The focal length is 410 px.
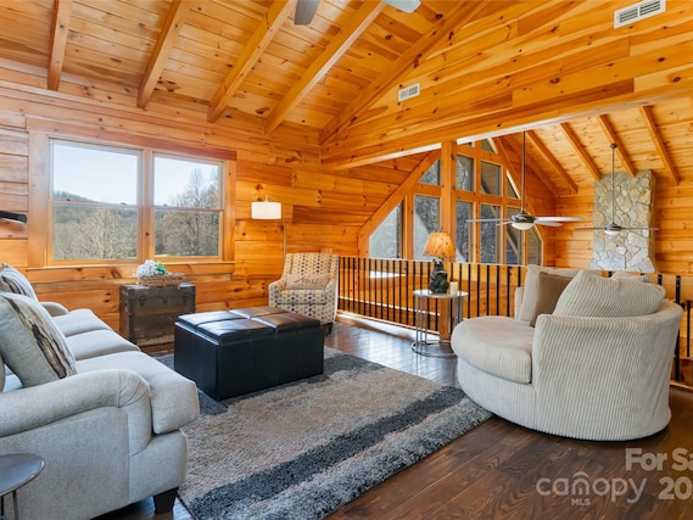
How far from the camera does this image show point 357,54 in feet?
17.0

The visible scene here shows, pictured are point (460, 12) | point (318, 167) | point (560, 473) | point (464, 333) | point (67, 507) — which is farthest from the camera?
point (318, 167)

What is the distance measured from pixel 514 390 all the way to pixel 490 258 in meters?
6.61

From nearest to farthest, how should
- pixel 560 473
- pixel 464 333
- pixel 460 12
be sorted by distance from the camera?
pixel 560 473, pixel 464 333, pixel 460 12

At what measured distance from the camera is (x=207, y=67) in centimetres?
484

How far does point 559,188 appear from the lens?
9039 mm

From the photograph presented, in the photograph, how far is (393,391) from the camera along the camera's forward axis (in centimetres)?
306

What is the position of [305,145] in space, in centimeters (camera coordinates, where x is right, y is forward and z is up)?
(-64, 636, 178)

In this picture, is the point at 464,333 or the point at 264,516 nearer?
the point at 264,516

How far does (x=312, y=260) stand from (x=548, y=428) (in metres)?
3.76

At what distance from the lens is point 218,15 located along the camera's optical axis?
4198 millimetres

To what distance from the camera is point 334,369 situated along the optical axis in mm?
3589

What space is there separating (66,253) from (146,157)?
1.40m

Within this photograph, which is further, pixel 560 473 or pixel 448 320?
pixel 448 320

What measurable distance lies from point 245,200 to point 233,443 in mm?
3995

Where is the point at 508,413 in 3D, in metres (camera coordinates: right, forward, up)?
(1.02, 2.53, -0.97)

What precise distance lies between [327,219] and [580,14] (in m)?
4.27

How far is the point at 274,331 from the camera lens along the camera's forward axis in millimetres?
3174

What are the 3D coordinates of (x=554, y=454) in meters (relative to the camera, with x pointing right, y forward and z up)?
(1.14, 2.19, -1.07)

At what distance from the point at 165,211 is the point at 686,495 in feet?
17.6

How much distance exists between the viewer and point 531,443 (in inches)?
90.9

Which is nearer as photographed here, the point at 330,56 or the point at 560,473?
the point at 560,473

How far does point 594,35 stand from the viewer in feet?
11.7
